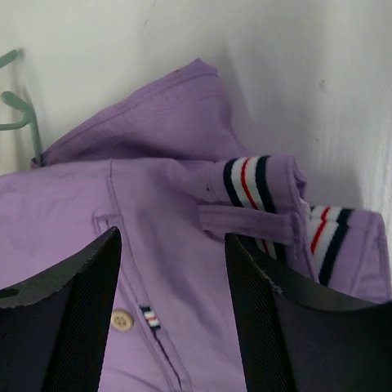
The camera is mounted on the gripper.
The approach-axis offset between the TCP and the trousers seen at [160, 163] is 3.6 cm.
